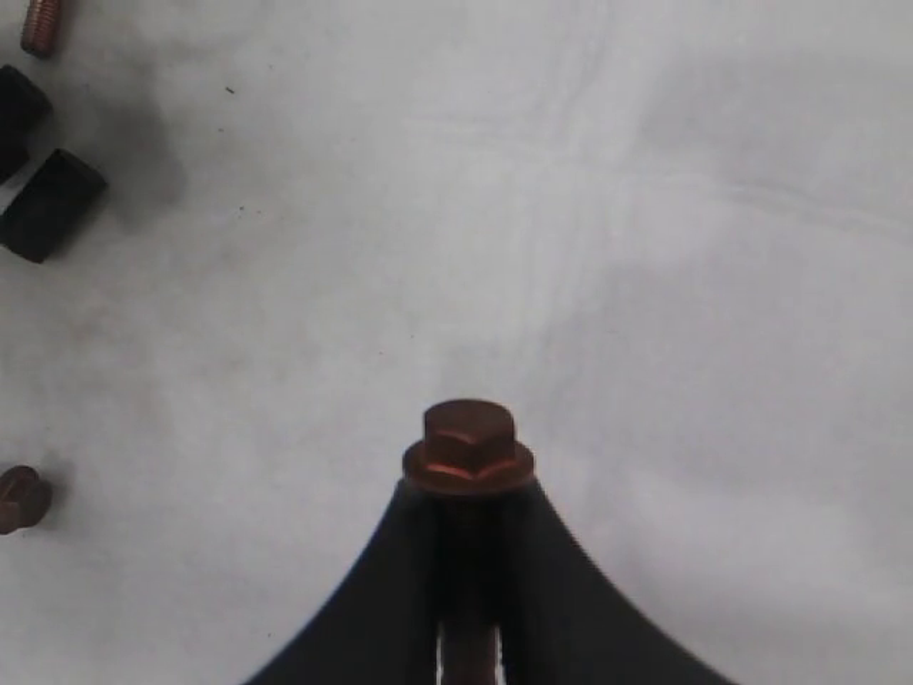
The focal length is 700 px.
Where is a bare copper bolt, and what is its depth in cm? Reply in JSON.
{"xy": [23, 491], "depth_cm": 21.3}
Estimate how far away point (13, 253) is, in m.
0.227
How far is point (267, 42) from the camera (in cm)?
23.1
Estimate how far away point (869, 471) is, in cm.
21.7
